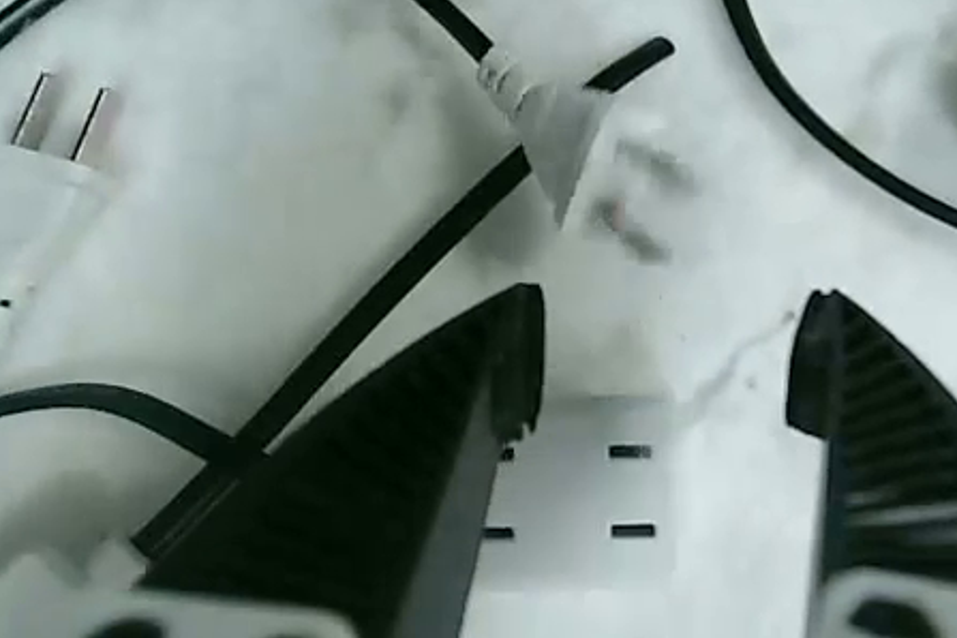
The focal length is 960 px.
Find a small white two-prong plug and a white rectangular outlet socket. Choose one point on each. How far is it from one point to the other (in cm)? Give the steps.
Small white two-prong plug: at (37, 198), depth ≈ 17.9 cm
White rectangular outlet socket: at (579, 519), depth ≈ 16.5 cm
Difference in the image plane ≈ 11.4 cm
Depth difference = 17.9 - 16.5 = 1.4 cm
Distance = √(difference in the image plane² + depth difference²) = √(11.4² + 1.4²) = 11.5 cm
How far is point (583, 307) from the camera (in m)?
0.173
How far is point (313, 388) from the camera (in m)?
0.166
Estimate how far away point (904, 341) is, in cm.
16.9
